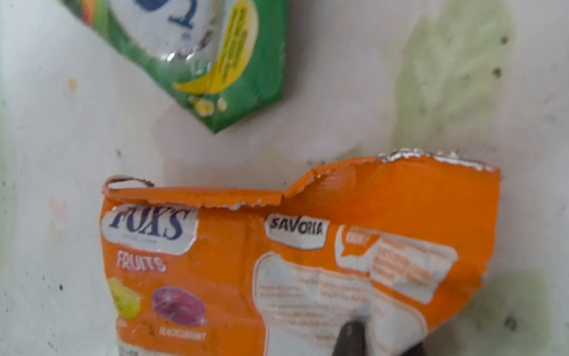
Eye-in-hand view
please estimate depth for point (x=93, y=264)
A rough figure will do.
21 cm
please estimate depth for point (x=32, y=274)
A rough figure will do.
25 cm
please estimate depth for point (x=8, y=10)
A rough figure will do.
22 cm
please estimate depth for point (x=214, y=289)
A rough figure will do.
12 cm
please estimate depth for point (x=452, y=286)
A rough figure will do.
8 cm
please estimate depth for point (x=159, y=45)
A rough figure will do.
13 cm
